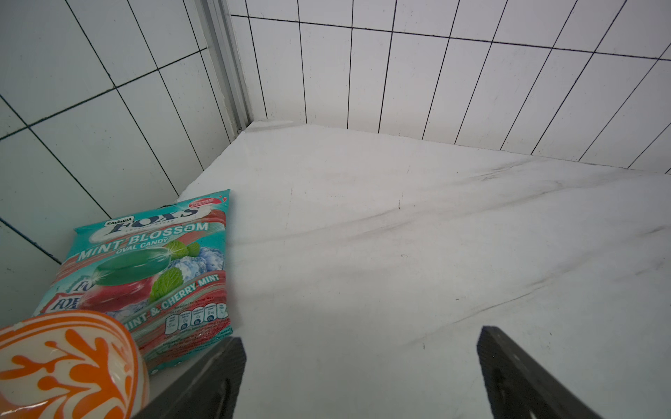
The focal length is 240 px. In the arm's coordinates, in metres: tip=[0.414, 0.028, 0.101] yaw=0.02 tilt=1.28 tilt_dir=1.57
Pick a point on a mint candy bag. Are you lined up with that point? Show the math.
Mint candy bag: pixel (153, 261)
Going straight down, the gripper lands at: (338, 393)
Error right in the image ≈ -0.159 m
Error up in the image ≈ 0.082 m
Image right, in the arm's axes = (cos(yaw), sin(yaw)) = (cos(0.02), sin(0.02)) = (1.000, 0.020)
Image up, in the arm's axes = (-sin(yaw), cos(yaw)) = (-0.020, 1.000)
Move = error right * image right + error up * image up = -0.159 * (1.000, 0.020) + 0.082 * (-0.020, 1.000) = (-0.161, 0.079) m
Target = tip + move = (0.414, 0.028) + (-0.161, 0.079) = (0.253, 0.107) m
Length of the move = sqrt((-0.161)^2 + 0.079^2) = 0.179 m
Lined up (within 0.02 m)? 0.179 >= 0.02, so no
